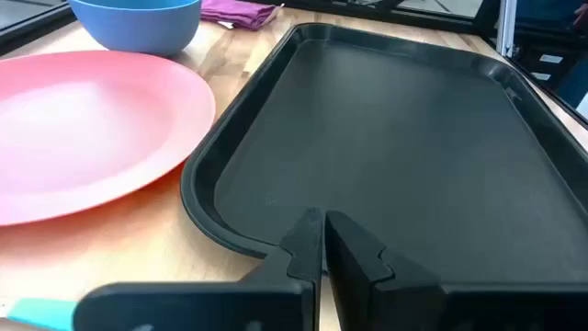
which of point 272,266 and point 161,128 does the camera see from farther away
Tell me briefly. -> That would be point 161,128.
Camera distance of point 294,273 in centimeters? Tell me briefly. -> Close to 6.1cm.
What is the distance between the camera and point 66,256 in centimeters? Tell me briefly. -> Roughly 16.2cm.
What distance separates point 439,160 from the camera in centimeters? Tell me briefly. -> The camera is 26.6cm from point 439,160.
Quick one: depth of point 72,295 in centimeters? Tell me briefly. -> The depth is 15.0cm.
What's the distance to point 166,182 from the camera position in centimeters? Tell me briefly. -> 21.2cm from the camera.
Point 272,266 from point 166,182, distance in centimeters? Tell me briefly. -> About 17.2cm, straight-line.
